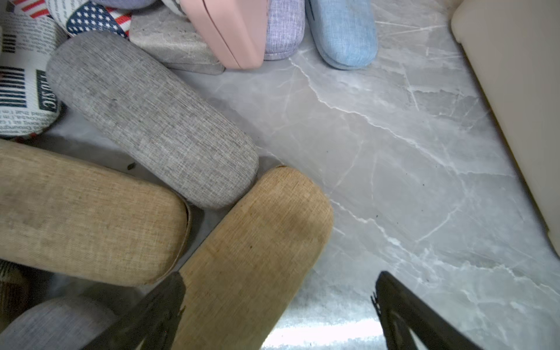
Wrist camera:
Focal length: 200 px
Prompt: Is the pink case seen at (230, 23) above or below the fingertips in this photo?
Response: Above.

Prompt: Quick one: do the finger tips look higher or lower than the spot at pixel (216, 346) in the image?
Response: Higher.

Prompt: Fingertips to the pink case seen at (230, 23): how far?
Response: ~0.127m.

